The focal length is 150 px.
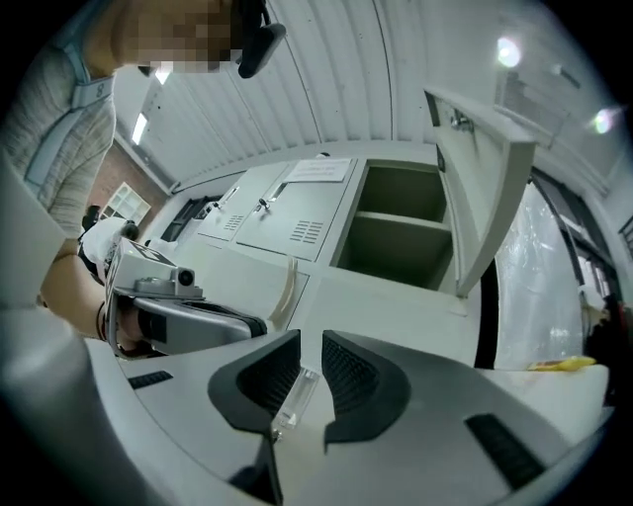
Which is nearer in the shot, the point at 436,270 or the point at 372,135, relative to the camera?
the point at 436,270

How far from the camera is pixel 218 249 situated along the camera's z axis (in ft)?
1.392

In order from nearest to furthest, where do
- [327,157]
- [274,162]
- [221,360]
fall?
[221,360], [327,157], [274,162]

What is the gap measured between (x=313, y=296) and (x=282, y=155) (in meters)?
1.845

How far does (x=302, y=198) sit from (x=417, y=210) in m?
0.457

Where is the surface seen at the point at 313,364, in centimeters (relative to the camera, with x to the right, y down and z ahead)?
(0.1, 16.9, 20.9)

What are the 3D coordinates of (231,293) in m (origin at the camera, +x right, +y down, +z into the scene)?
(-0.186, 0.081, 0.319)

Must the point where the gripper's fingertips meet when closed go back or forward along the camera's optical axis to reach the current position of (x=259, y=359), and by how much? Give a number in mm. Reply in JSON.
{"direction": "back", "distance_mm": 43}

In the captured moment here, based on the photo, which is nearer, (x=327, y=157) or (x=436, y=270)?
(x=436, y=270)

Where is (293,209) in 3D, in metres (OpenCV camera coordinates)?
(-0.053, -0.138, 0.404)

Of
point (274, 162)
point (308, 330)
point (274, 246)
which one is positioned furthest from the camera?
point (274, 162)

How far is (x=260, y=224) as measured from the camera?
412 millimetres

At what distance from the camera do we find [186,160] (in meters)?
2.173

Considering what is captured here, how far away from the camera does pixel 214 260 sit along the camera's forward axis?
1.312 feet

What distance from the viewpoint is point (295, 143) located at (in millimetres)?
1466

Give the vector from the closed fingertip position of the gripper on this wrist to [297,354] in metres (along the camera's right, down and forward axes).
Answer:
(-0.004, 0.019, -0.006)

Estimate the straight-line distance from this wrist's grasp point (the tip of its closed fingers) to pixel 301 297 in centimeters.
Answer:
16.7

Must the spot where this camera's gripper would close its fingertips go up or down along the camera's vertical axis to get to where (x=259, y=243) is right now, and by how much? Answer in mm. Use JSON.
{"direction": "up", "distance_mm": 91}

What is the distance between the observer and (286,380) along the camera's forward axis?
8.6cm

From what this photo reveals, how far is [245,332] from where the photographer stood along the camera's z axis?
3.09 inches

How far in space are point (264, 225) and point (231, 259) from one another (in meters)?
0.129

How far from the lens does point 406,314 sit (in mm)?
205

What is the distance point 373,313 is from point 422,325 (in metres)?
0.082

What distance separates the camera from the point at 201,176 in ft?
8.005

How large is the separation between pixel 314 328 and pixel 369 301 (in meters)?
0.102

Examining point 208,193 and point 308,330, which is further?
point 208,193

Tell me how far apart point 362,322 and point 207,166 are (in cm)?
340.3
